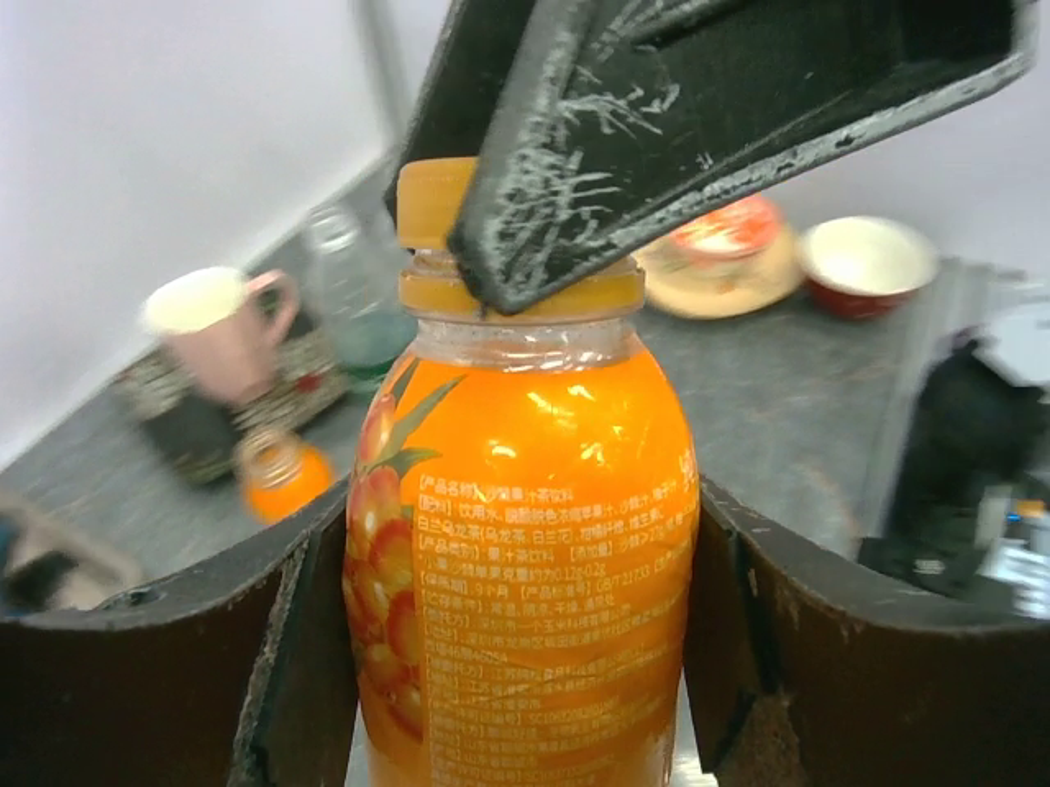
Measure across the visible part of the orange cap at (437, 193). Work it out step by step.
Real span: about 1.3 cm
Edges: (437, 159), (437, 250)
Span in the image = 250 - 159 = 91 px
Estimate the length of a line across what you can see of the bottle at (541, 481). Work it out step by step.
Real span: about 5.6 cm
Edges: (354, 468), (698, 493)
Span in the image = sqrt((698 - 354)^2 + (493 - 468)^2) = 345 px
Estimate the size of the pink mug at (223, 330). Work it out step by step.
Real span: about 12.0 cm
Edges: (184, 364), (288, 276)
Span in the image = sqrt((288 - 184)^2 + (364 - 276)^2) = 136 px
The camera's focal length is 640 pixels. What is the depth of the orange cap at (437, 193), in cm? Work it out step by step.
Distance = focal length * real span / span in the image = 640 * 1.3 / 91 = 9.1 cm
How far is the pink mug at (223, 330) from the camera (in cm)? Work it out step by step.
Distance = focal length * real span / span in the image = 640 * 12.0 / 136 = 56.5 cm
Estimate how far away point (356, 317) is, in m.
0.475
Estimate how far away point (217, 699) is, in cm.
6.6
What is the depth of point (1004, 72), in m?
0.085
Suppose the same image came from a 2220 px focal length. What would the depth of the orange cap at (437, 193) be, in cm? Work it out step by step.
Distance = focal length * real span / span in the image = 2220 * 1.3 / 91 = 31.7 cm
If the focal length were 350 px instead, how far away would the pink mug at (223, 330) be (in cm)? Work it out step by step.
Distance = focal length * real span / span in the image = 350 * 12.0 / 136 = 30.9 cm
